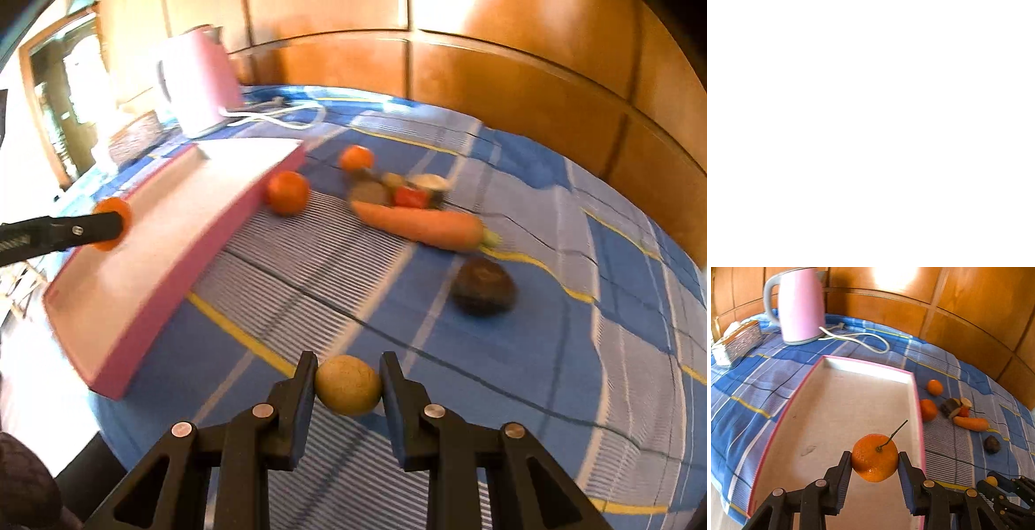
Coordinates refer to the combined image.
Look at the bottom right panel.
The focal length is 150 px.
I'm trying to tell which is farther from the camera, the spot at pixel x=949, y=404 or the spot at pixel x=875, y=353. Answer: spot at pixel x=875, y=353
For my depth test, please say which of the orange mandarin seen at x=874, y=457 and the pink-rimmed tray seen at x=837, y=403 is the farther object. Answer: pink-rimmed tray
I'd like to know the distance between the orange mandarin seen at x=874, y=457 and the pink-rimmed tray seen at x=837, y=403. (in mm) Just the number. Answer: 151
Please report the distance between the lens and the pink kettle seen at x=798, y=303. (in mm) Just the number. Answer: 295
